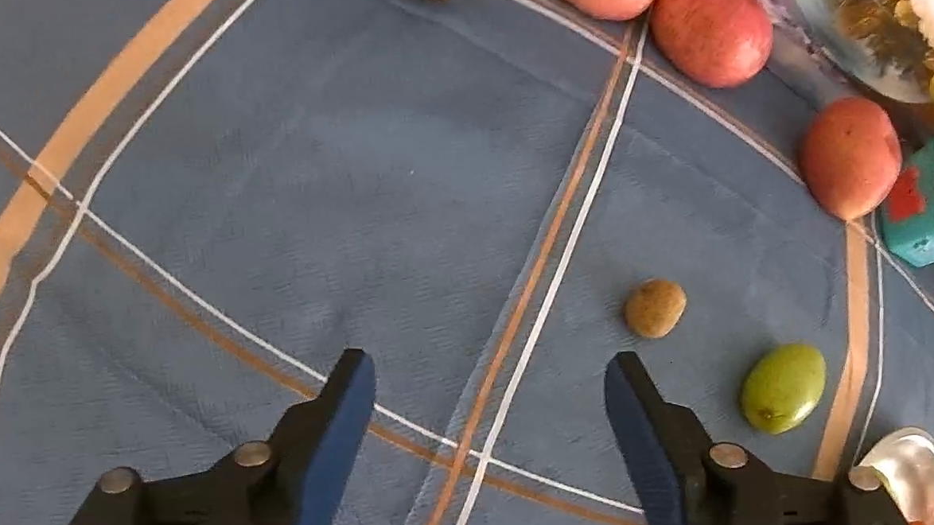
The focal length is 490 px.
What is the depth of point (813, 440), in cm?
20.6
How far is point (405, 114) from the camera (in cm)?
20.8
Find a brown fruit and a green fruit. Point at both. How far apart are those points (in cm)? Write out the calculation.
Brown fruit: at (655, 307), depth ≈ 19.0 cm
Green fruit: at (784, 386), depth ≈ 18.3 cm
Difference in the image plane ≈ 7.6 cm
Depth difference = 19.0 - 18.3 = 0.7 cm
Distance = sqrt(difference in the image plane^2 + depth difference^2) = sqrt(7.6^2 + 0.7^2) = 7.6 cm
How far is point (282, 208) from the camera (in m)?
0.180
